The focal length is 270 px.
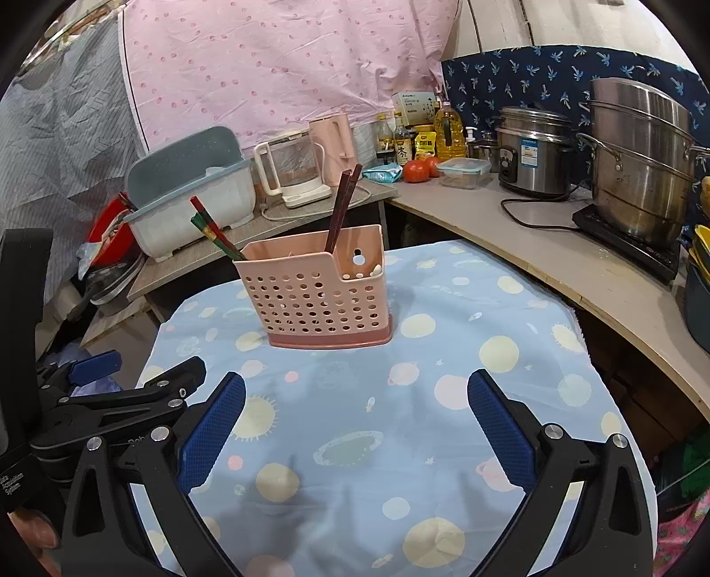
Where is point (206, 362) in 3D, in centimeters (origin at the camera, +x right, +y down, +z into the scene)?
(-24.4, 10.3, 38.9)

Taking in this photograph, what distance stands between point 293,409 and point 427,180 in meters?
0.833

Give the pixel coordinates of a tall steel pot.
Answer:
(639, 164)

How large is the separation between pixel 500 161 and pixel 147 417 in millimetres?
881

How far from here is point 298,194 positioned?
75.9cm

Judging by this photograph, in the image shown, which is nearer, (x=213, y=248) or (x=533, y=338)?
(x=533, y=338)

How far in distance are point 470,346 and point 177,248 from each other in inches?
30.66

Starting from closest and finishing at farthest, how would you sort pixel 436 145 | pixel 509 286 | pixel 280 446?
pixel 280 446 < pixel 509 286 < pixel 436 145

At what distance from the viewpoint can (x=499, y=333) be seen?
1.082ft

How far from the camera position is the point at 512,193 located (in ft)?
2.221

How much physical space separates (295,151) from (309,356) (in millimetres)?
825

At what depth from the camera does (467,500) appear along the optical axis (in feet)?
0.608

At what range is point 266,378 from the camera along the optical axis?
0.349m

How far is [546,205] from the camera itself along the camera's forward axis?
589mm

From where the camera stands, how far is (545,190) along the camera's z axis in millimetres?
594

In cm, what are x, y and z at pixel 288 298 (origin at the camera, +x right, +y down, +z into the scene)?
(-8.6, 0.0, 33.8)

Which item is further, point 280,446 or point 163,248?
point 163,248

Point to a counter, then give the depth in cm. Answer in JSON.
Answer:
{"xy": [554, 248], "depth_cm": 42.5}

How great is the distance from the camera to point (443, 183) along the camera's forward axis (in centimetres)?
79.0
